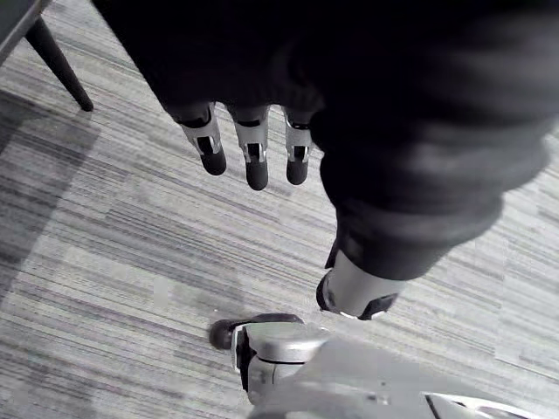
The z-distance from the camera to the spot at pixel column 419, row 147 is 0.049m.
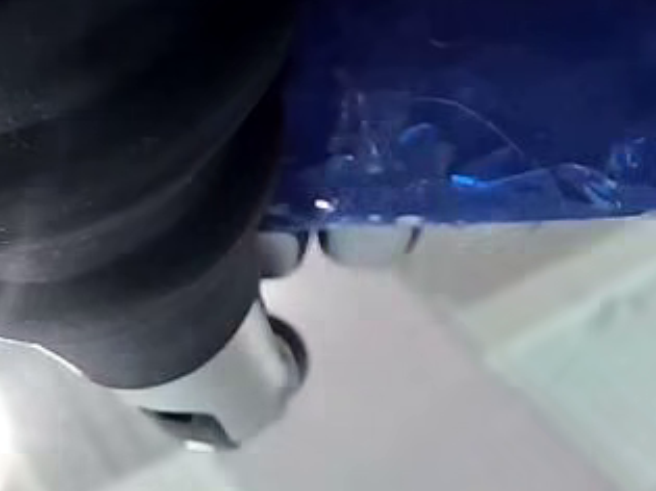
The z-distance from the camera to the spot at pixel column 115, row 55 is 0.057m.
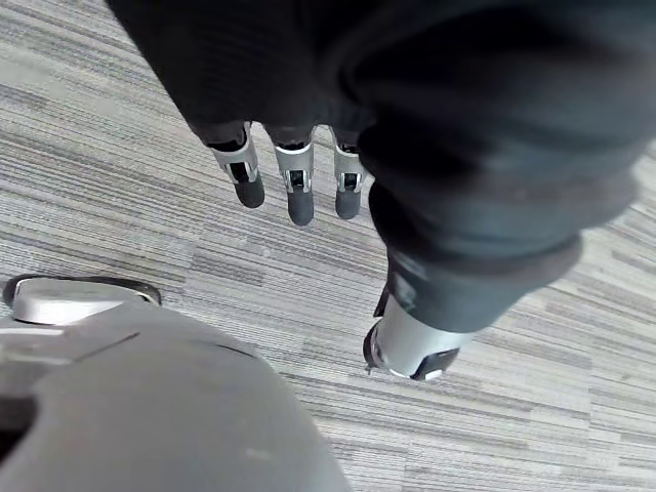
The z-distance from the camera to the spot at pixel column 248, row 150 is 0.145m.
